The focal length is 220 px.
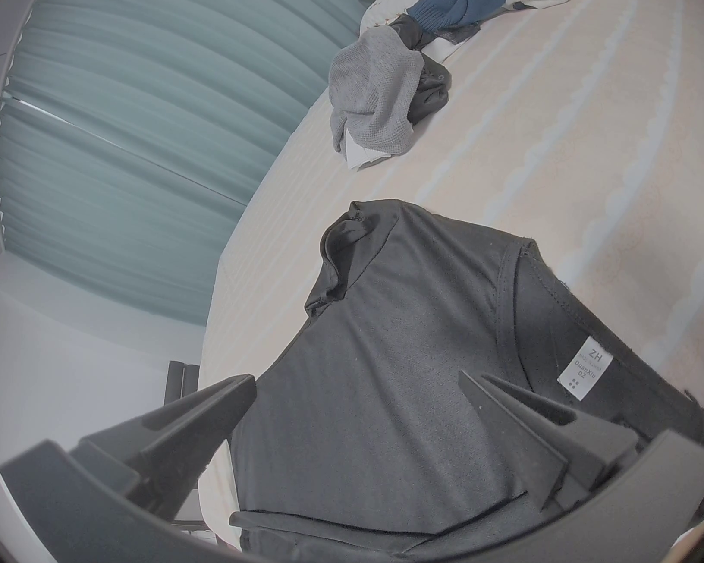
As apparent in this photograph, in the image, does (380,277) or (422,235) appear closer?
(422,235)

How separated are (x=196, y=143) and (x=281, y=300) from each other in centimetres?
137.6

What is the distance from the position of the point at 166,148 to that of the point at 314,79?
1015 millimetres

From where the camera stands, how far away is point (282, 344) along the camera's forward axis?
34.3cm

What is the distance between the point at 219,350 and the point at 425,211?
77.4cm

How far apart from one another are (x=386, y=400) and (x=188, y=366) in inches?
96.19

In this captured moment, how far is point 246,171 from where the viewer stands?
127.1 cm

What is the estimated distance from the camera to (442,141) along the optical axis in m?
0.215

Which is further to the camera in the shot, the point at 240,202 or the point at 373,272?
the point at 240,202

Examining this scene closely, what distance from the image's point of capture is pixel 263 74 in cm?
89.5

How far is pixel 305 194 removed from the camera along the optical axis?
1.573 ft

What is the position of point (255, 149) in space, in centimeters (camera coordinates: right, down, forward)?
(-61.0, -82.0, 118.8)

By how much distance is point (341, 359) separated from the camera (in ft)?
0.757

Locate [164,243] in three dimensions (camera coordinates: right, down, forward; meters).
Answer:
(-1.495, -0.276, 1.435)

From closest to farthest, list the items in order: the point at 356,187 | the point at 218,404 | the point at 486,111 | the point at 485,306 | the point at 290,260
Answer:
the point at 218,404 → the point at 485,306 → the point at 486,111 → the point at 356,187 → the point at 290,260

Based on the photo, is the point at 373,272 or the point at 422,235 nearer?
the point at 422,235

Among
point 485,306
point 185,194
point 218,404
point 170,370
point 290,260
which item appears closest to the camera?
point 218,404

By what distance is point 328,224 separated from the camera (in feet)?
1.136

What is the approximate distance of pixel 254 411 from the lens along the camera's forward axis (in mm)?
342

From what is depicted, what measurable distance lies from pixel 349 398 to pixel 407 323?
0.315ft

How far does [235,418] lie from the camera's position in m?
0.075

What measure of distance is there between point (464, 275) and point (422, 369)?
0.257ft

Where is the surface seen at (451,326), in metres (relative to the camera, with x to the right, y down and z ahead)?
(0.073, 0.033, 0.155)
